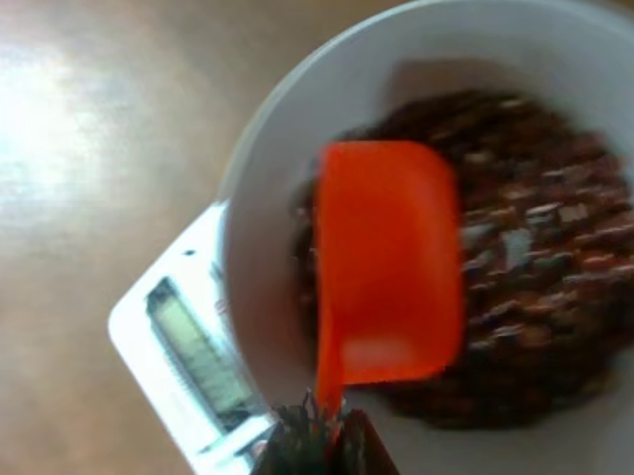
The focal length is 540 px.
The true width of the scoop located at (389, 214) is 3.4 cm.
